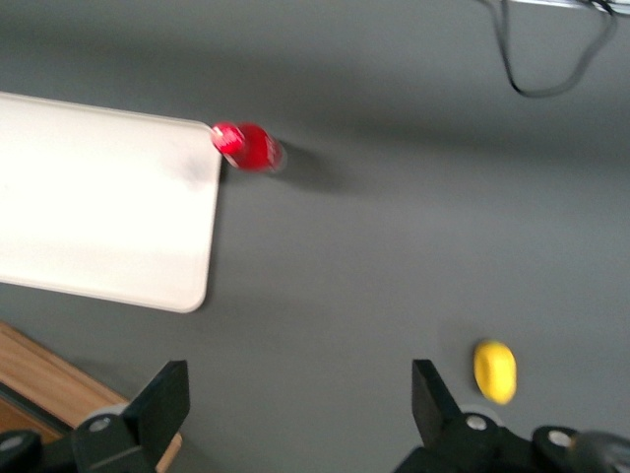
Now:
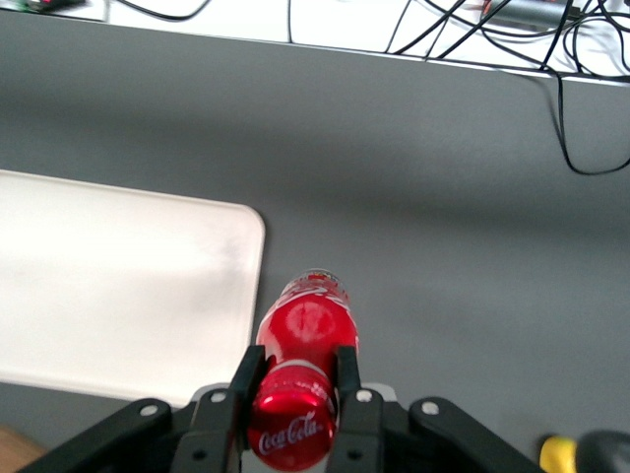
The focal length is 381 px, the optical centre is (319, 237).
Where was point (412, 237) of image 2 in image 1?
[360, 155]
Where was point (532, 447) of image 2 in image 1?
[468, 351]
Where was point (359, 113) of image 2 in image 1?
[311, 36]
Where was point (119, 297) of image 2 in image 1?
[95, 208]
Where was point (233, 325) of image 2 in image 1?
[196, 235]
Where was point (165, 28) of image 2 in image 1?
out of view
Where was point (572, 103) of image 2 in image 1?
[519, 24]
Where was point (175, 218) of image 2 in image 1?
[142, 136]
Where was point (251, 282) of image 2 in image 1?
[211, 195]
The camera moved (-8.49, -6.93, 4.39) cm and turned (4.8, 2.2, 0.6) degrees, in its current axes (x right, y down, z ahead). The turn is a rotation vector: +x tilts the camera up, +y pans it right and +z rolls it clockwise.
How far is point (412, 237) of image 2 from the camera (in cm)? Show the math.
Match in image 1: (360, 155)
Lens distortion: small
Corrected for the turn = (360, 155) rotated by (-4.8, -2.2, -0.6) degrees = (344, 188)
Parallax in x = 344 - 412 = -68 px
Pixels from centre = 344 - 319 = 25 px
Depth = (focal length * move right - pixels from centre * move ahead) / parallax = (381 * (-8.49) - 25 * 4.39) / (-68) = (-3234.69 - 109.75) / (-68) = -3344.44 / (-68) = 49.2 cm
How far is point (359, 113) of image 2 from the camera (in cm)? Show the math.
Match in image 1: (311, 36)
Lens distortion: small
Corrected for the turn = (311, 36) rotated by (-4.8, -2.2, -0.6) degrees = (295, 75)
Parallax in x = 295 - 359 = -64 px
Pixels from centre = 295 - 319 = -24 px
Depth = (focal length * move right - pixels from centre * move ahead) / parallax = (381 * (-8.49) - (-24) * 4.39) / (-64) = (-3234.69 - (-105.36)) / (-64) = -3129.33 / (-64) = 48.9 cm
